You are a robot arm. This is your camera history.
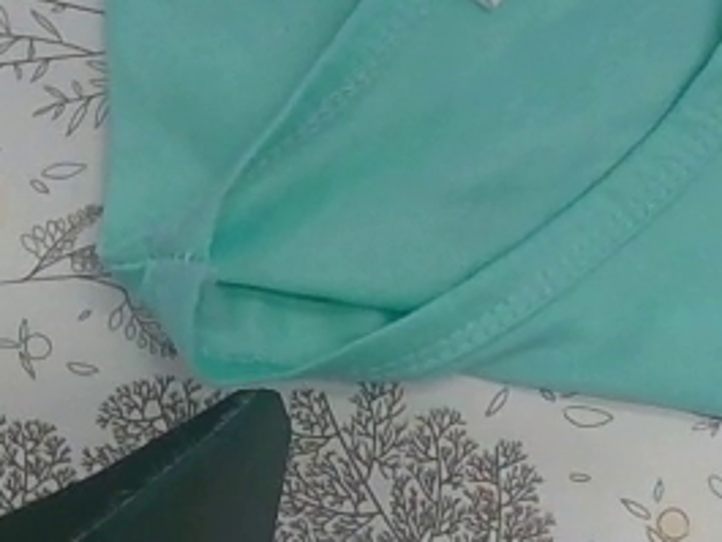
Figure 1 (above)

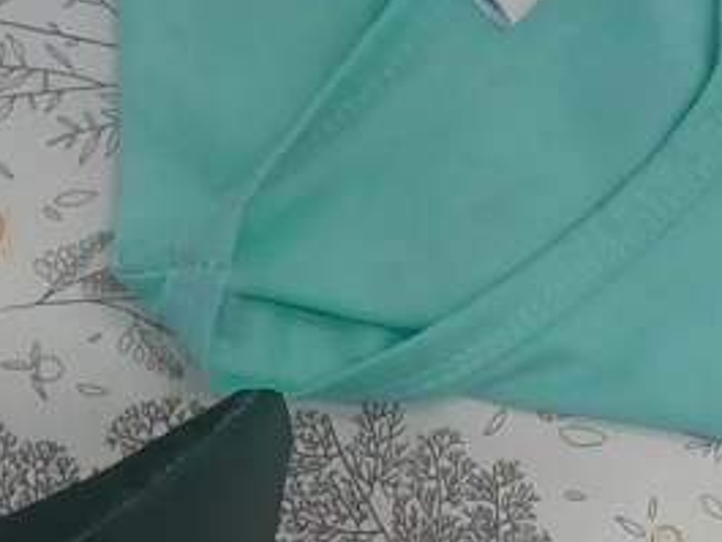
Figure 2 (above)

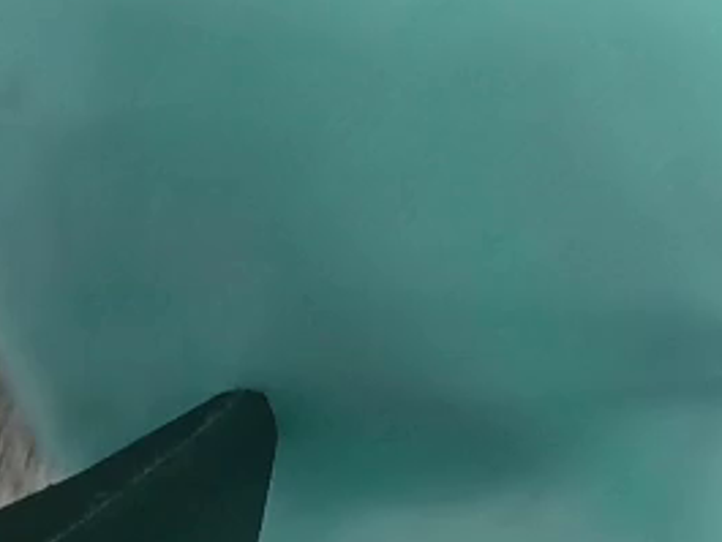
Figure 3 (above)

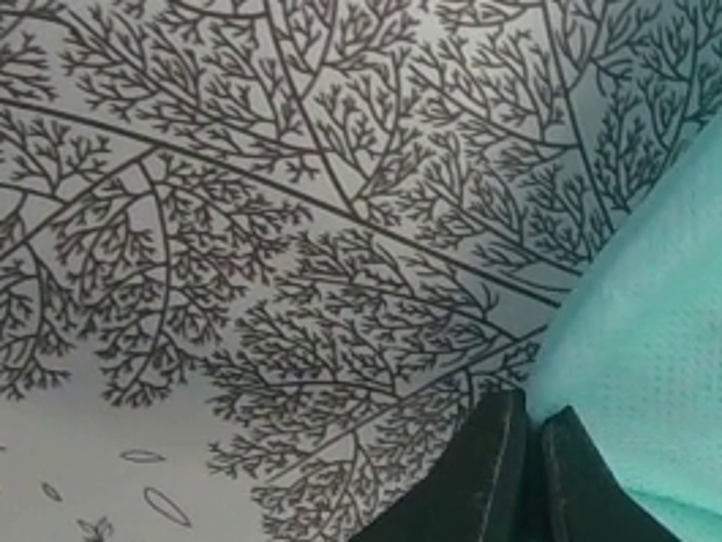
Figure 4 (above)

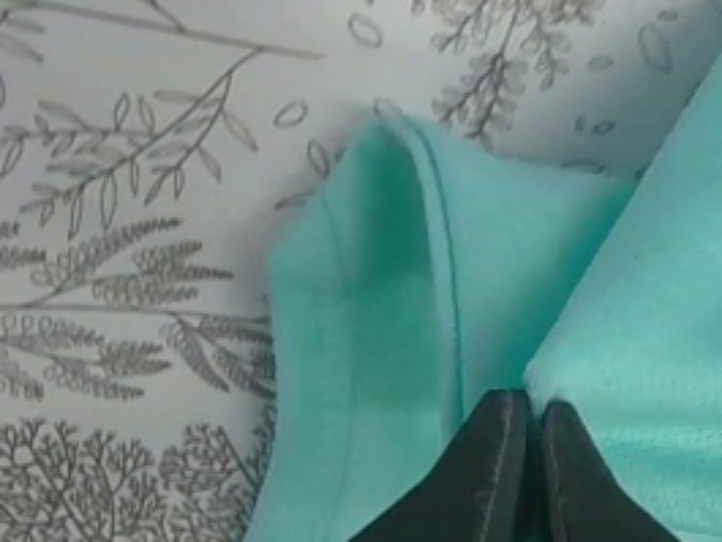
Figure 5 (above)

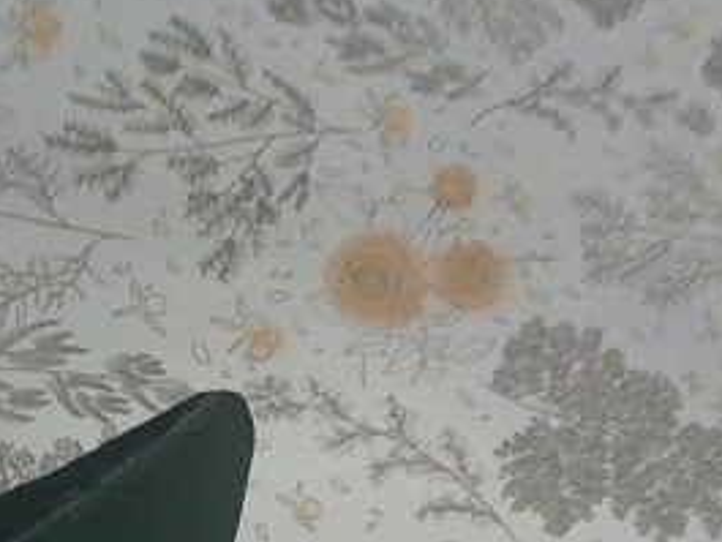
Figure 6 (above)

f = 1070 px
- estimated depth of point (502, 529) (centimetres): 42.3
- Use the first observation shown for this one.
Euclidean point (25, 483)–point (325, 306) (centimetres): 7.5
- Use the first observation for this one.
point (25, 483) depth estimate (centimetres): 24.6
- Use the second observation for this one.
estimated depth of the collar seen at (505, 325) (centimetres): 25.0
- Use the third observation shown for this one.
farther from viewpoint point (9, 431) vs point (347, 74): point (9, 431)
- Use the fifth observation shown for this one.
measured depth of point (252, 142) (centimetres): 20.5
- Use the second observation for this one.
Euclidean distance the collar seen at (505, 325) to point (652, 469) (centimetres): 4.9
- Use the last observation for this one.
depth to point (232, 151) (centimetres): 42.9
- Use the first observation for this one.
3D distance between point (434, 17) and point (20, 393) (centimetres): 12.5
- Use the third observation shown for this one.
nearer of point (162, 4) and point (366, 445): point (162, 4)
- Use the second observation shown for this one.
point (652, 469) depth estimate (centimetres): 24.5
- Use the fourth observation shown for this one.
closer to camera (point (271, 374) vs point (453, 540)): point (453, 540)
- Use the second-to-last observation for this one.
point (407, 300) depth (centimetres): 20.1
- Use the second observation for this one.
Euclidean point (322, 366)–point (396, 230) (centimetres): 3.6
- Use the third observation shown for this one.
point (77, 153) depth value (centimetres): 15.7
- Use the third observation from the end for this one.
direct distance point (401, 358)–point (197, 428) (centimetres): 3.1
